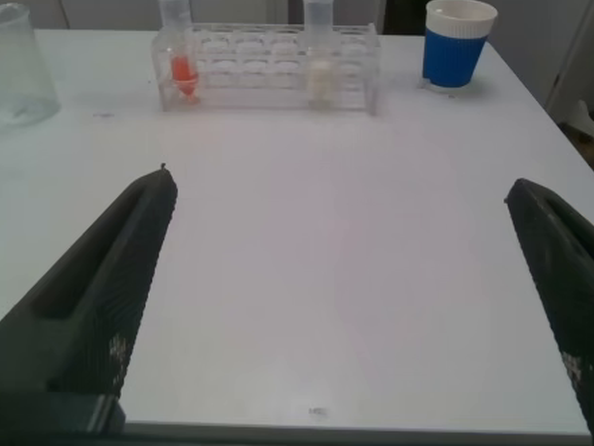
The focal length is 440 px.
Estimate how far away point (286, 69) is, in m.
0.489
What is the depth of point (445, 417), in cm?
24.4
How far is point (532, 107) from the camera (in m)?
0.504
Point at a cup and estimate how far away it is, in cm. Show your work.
Location: (459, 16)
Edges: (425, 41), (483, 44)
Span in pixels = √((483 − 425)² + (44 − 41)²) = 58 px
Actual span ≈ 6.4 cm
Depth = focal length × actual span / span in pixels = 440 × 6.4 / 58 = 48.6 cm
